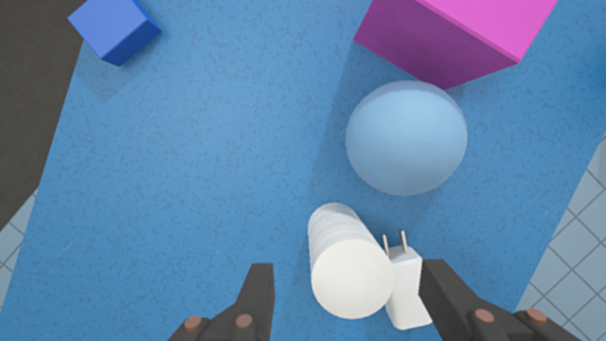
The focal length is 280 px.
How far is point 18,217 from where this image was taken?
0.21m

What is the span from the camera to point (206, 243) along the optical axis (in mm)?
207

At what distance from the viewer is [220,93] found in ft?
0.64

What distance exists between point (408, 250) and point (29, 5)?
1.42 m

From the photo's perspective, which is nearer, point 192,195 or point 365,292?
point 365,292

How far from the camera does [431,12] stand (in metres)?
0.12

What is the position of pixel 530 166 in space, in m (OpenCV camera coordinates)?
(0.164, -0.003, 0.202)

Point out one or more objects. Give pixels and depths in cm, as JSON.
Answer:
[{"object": "block", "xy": [452, 36], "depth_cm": 13.1}, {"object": "charger", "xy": [405, 286], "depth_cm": 18.2}, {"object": "cylinder", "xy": [347, 263], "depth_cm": 12.9}, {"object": "ball", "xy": [406, 137], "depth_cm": 13.4}]

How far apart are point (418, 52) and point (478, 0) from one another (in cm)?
4.2

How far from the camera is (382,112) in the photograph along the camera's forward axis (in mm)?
141

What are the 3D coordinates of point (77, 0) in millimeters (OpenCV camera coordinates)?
(-778, -585, 965)

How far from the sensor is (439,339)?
21.6cm

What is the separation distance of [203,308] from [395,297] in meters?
0.14

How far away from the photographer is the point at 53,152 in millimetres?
200

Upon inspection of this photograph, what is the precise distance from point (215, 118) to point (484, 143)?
7.57 inches

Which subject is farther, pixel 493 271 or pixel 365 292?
pixel 493 271

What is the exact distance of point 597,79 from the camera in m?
0.20
